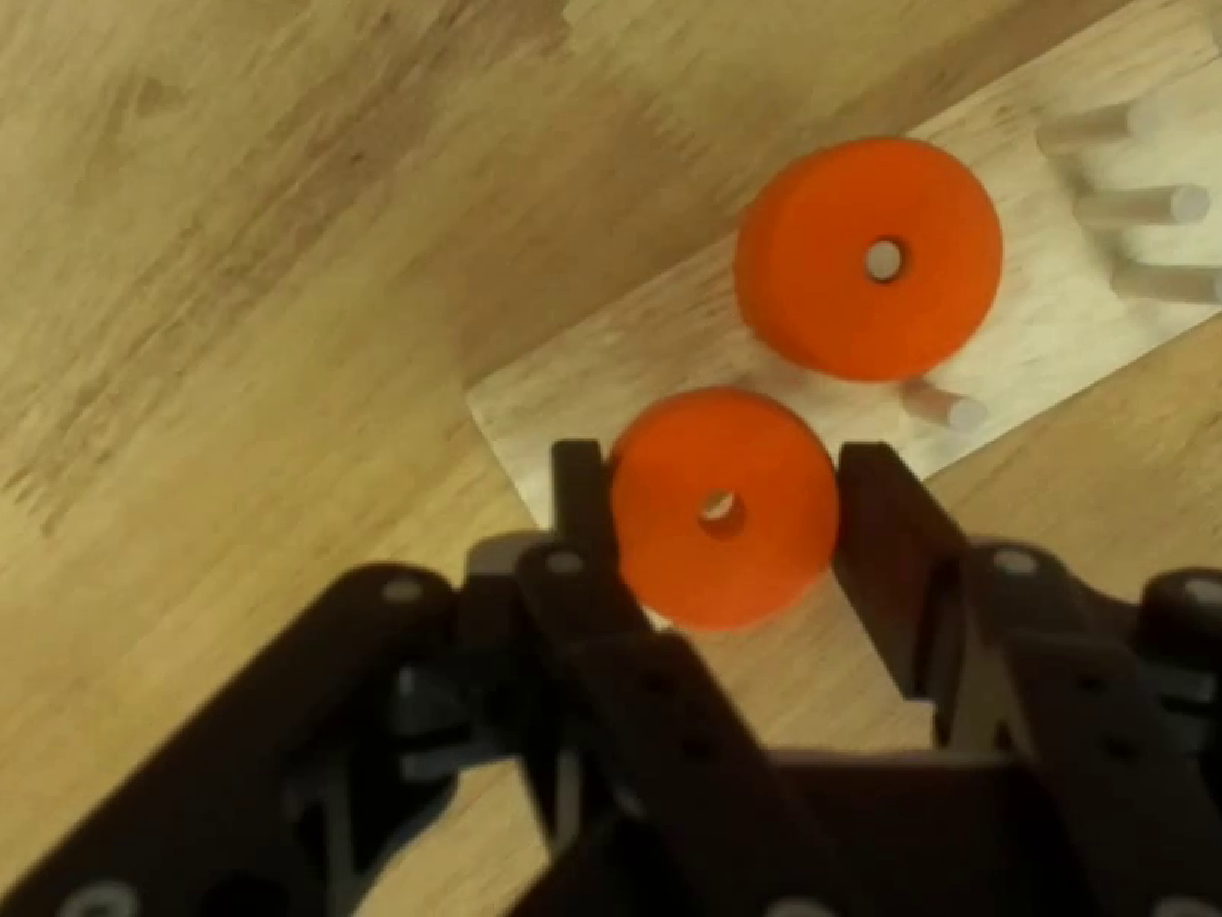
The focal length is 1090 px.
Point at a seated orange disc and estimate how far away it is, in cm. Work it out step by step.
Location: (829, 264)
Edge pixels: (735, 254), (996, 291)
Size in the image = sqrt((996 - 735)^2 + (291 - 254)^2) = 264 px
Real size: about 3.8 cm
Depth = focal length * real size / size in the image = 1090 * 3.8 / 264 = 15.7 cm
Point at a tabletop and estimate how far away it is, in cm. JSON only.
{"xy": [131, 264], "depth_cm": 19.3}
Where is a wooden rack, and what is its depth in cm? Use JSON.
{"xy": [1039, 331], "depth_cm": 19.3}
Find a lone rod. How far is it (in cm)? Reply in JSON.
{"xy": [944, 407], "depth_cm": 18.0}
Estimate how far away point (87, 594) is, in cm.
20.0
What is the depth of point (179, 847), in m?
0.083
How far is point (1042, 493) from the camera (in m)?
0.201
